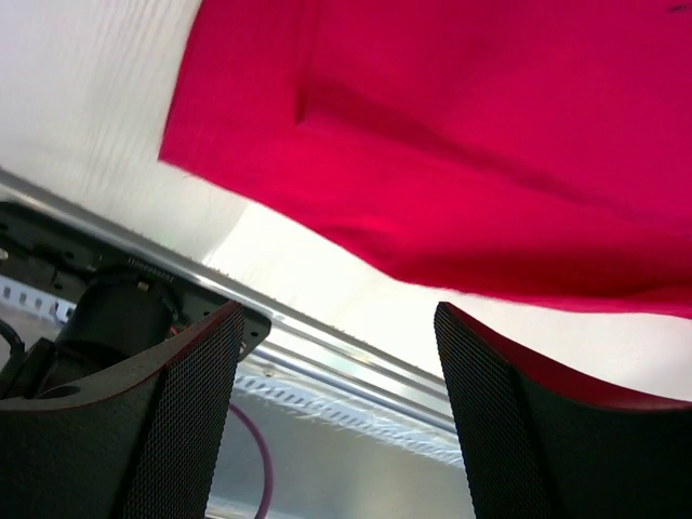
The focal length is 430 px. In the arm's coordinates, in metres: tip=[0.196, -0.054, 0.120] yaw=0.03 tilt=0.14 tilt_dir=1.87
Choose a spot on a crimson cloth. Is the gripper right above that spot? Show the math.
Crimson cloth: pixel (491, 148)
Going straight down, the gripper lands at: (346, 156)
Error right in the image ≈ 0.076 m
Error up in the image ≈ 0.008 m
Image right, in the arm's axes = (cos(yaw), sin(yaw)) = (cos(0.03), sin(0.03)) = (1.000, 0.030)
Image up, in the arm's axes = (-sin(yaw), cos(yaw)) = (-0.030, 1.000)
Move = error right × image right + error up × image up = 0.076 × (1.000, 0.030) + 0.008 × (-0.030, 1.000) = (0.076, 0.010) m
Goal = tip + move = (0.196, -0.054) + (0.076, 0.010) = (0.272, -0.044) m
Distance to move = √(0.076² + 0.010²) = 0.077 m
Lined up (within 0.02 m)? 0.077 ≥ 0.02, so no
